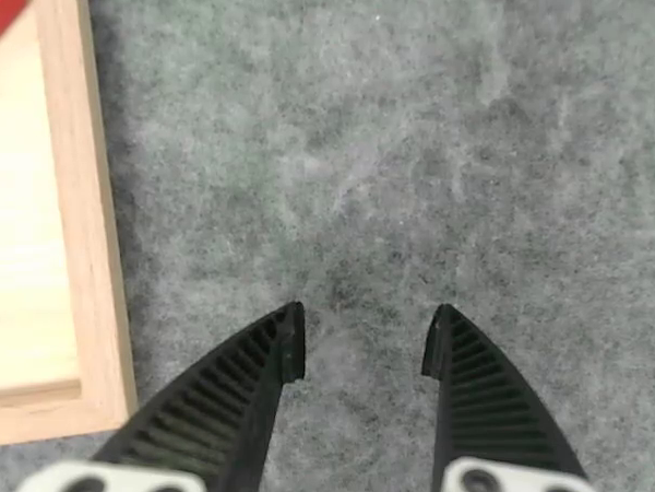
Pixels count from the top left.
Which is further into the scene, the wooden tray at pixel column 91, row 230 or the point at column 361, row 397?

That's the point at column 361, row 397.

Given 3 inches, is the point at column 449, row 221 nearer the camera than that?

No.

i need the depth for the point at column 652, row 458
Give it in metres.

Roughly 0.157 metres.

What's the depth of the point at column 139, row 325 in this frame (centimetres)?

13.4 centimetres, roughly.

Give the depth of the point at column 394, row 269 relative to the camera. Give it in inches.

I'd estimate 5.5 inches.

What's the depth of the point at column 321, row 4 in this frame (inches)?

The depth is 5.2 inches.

